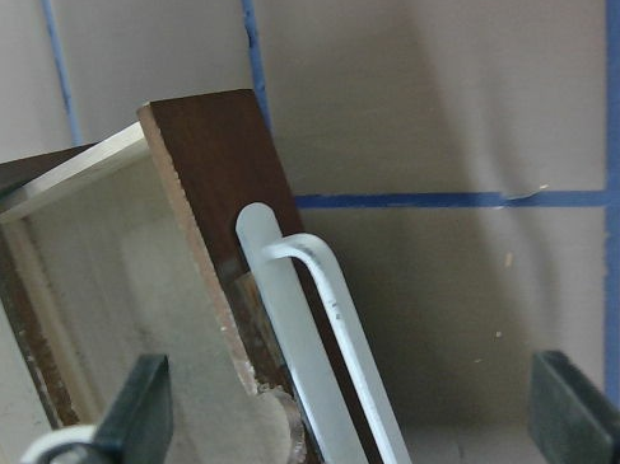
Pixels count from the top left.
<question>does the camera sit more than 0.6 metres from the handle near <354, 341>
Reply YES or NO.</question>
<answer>NO.</answer>
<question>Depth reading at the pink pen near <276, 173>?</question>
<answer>Not found.</answer>
